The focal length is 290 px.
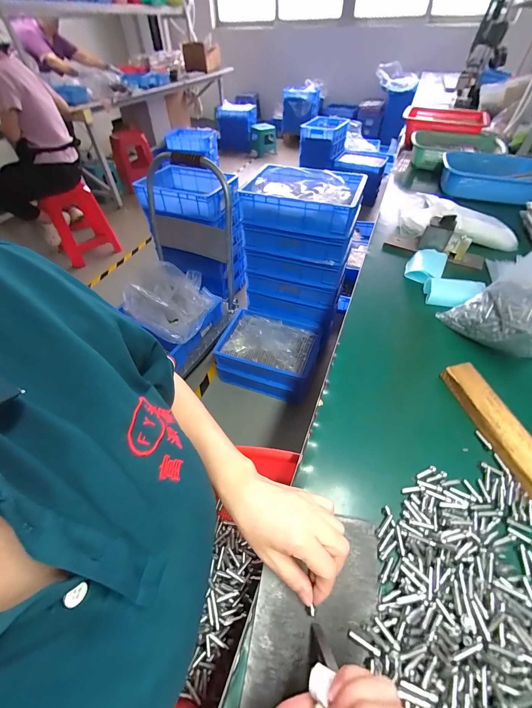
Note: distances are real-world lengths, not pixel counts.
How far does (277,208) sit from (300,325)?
501mm

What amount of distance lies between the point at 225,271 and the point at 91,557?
129.4 centimetres

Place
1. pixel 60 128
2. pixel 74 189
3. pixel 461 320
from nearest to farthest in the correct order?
pixel 461 320
pixel 60 128
pixel 74 189

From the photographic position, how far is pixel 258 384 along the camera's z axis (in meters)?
1.256

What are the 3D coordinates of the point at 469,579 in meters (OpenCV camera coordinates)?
(0.195, 0.216, 0.277)

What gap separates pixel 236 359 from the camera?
116.7 centimetres

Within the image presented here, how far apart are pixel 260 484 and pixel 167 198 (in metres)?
1.350

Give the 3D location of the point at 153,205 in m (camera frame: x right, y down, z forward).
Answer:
(-0.499, -0.658, 1.280)

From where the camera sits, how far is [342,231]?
3.165 feet

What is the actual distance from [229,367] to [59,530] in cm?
111.5

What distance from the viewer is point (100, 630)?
158 millimetres

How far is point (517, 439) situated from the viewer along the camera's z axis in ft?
1.182

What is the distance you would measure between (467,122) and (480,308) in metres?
1.107

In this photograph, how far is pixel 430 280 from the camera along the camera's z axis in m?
0.565

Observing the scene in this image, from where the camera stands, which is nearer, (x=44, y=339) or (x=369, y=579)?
(x=44, y=339)

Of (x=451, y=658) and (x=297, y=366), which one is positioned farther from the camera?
(x=297, y=366)

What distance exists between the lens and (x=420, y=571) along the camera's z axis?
0.281 metres

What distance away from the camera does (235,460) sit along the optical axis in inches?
12.67

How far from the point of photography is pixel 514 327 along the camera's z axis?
417 mm

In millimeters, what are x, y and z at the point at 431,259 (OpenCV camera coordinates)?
(367, -210, 640)

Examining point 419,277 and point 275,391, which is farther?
point 275,391

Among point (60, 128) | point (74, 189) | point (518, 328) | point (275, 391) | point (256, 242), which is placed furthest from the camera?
point (74, 189)
